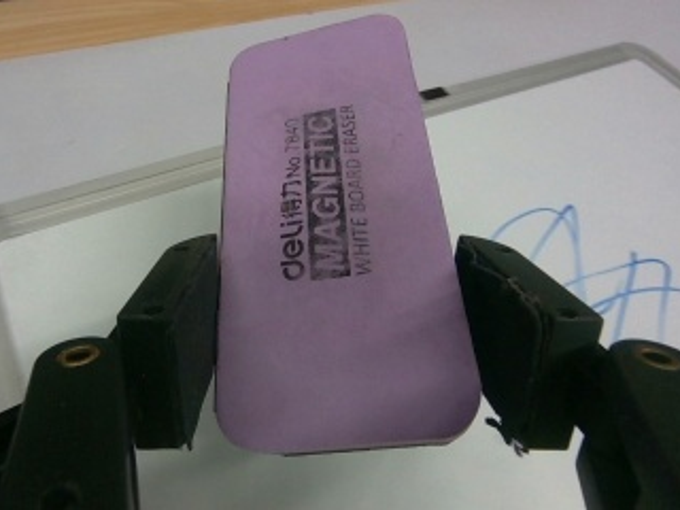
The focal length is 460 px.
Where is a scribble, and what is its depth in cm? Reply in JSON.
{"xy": [623, 273], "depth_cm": 21.6}
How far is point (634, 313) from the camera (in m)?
0.20
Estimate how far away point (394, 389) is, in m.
0.09
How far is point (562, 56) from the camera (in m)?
0.33
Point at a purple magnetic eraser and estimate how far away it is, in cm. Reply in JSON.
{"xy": [347, 377], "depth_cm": 8.7}
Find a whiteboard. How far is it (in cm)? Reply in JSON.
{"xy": [589, 158], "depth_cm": 25.9}
